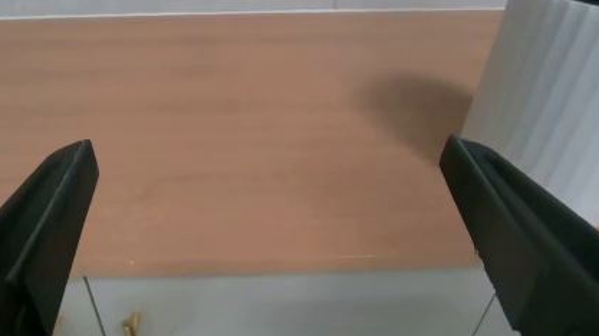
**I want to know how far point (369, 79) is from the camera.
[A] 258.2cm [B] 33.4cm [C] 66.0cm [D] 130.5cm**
C

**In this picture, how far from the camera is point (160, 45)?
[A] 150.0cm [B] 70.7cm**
B

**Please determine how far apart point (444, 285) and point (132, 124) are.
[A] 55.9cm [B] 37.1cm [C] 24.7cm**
B

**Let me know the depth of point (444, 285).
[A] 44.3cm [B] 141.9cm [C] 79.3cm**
A

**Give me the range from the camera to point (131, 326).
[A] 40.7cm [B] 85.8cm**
A

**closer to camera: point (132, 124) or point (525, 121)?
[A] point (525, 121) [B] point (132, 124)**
A

